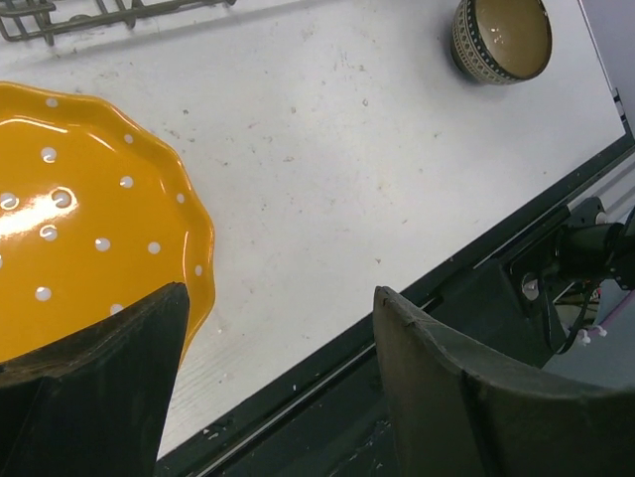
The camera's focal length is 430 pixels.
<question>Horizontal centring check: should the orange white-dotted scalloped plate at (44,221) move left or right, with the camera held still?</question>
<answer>Right.</answer>
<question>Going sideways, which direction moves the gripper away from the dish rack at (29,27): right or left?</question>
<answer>Right.</answer>
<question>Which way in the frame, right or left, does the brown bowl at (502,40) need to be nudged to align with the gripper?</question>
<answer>Left.</answer>
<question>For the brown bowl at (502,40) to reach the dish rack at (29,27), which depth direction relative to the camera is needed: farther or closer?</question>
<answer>Closer.</answer>
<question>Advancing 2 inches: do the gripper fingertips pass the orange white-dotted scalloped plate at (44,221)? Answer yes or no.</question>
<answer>No.</answer>
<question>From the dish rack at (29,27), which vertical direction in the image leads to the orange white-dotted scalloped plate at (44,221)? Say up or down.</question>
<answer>Down.</answer>
